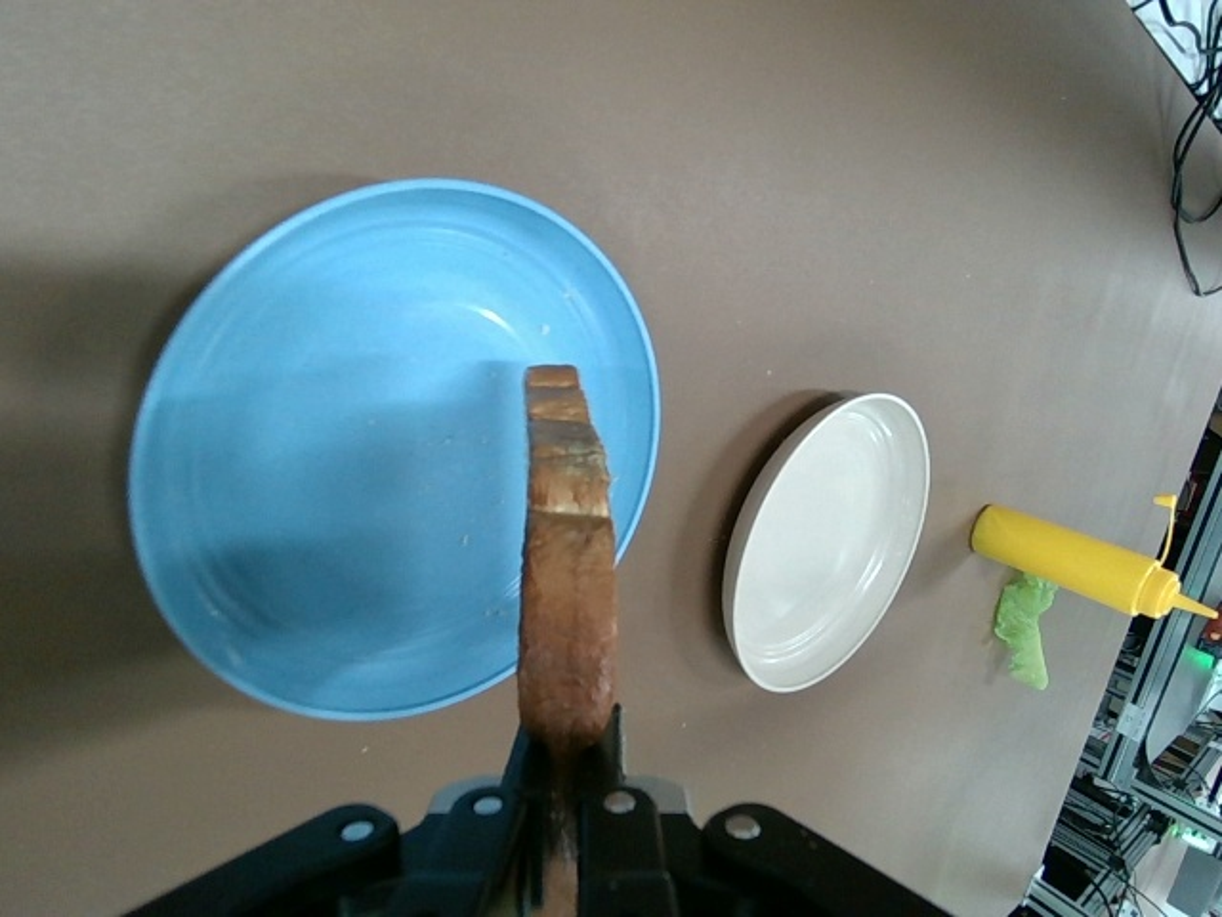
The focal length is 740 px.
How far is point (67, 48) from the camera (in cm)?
18.9
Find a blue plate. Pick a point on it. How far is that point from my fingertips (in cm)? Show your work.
Where the fingertips would meet: pixel (570, 746), depth ≈ 16.4 cm
Blue plate: pixel (329, 482), depth ≈ 25.3 cm
Forward = object depth - fingertip depth = 25.3 - 16.4 = 8.9 cm
Right of the fingertips ≈ -8.8 cm
Down from the fingertips ≈ -5.7 cm
Straight-line distance = sqrt(forward^2 + right^2 + down^2) = sqrt(8.9^2 + (-8.8)^2 + (-5.7)^2) = 13.8 cm
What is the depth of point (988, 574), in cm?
72.6
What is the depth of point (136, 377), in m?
0.219
